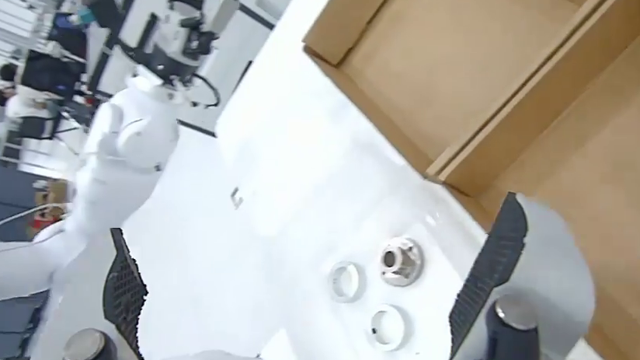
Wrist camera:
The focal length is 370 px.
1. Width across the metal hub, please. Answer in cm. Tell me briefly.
Somewhere near 4.8 cm.
